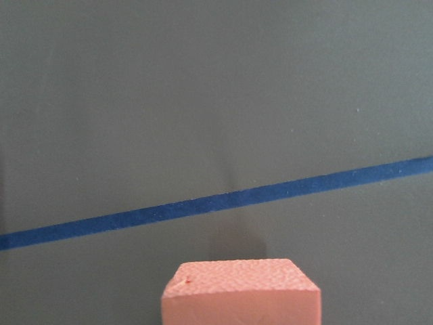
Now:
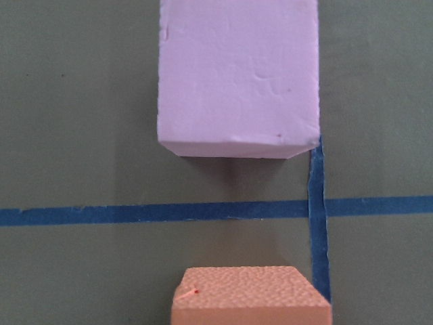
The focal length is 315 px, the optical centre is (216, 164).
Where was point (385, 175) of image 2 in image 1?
[1, 212]
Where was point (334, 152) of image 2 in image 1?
out of view
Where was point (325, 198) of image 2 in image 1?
out of view
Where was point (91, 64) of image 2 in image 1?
out of view
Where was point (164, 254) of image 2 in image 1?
out of view
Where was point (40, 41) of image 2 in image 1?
out of view
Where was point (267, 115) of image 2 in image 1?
out of view
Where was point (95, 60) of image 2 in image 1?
out of view
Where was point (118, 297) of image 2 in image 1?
out of view
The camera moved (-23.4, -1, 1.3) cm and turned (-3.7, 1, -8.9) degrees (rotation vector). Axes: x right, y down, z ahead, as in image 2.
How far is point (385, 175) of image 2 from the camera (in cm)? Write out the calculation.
In image 1: (1, 212)
Lens distortion: small
Without the rotation = (1, 212) rotated by (3.7, -1, 8.9) degrees = (-10, 157)
Shift in x = -10 - 385 = -395 px
Pixels from centre = -10 - 216 = -226 px
Depth = (focal length * move right - pixels from centre * move ahead) / shift = (315 * (-23.4) - (-226) * 1.3) / (-395) = (-7371 - (-293.8)) / (-395) = -7077.2 / (-395) = 17.9 cm
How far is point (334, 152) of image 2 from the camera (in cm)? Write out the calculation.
In image 1: out of view, so can't triangulate
Depth ≈ 18.0 cm
